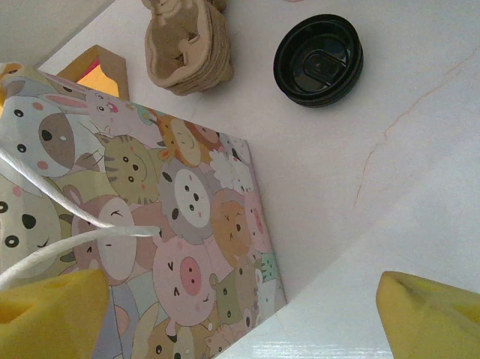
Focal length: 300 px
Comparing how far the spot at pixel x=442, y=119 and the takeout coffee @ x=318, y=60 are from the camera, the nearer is the spot at pixel x=442, y=119.
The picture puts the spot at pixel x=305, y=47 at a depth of 32.4 centimeters.
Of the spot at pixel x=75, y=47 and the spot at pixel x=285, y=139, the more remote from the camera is the spot at pixel x=75, y=47.
